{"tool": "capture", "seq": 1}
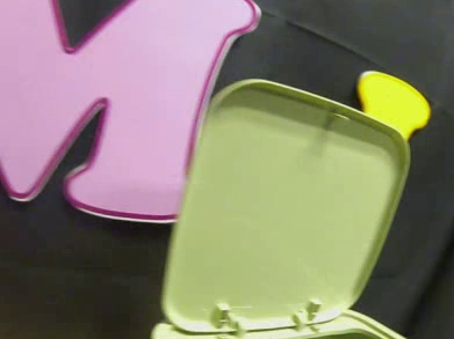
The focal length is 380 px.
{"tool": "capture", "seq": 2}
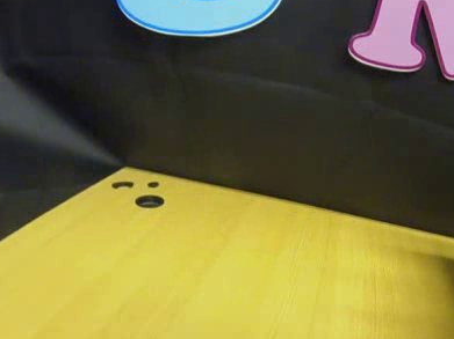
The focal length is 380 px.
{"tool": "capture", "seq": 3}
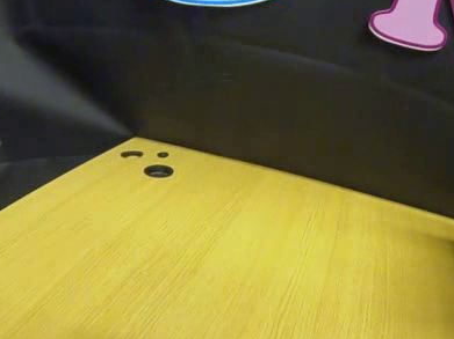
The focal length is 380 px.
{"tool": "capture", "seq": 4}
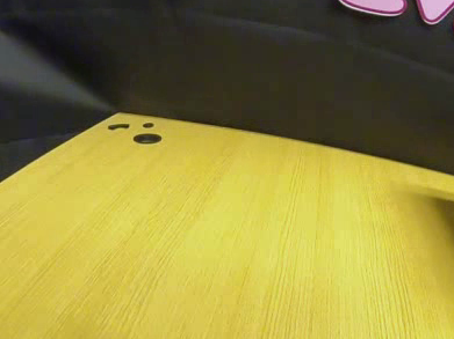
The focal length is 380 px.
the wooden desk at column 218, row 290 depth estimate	0.347 metres
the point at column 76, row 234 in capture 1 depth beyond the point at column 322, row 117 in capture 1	0.118 metres
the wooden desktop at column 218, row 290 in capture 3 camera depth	0.400 metres
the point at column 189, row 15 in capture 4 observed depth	0.623 metres
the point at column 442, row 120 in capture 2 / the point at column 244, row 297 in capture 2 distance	0.438 metres
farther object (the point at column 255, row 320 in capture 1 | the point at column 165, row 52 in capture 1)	the point at column 165, row 52 in capture 1
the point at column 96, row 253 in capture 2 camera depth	0.503 metres
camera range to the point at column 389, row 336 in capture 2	0.379 metres
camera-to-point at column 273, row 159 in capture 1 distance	0.250 metres
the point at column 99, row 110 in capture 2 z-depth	0.704 metres
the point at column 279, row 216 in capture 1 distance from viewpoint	0.260 metres
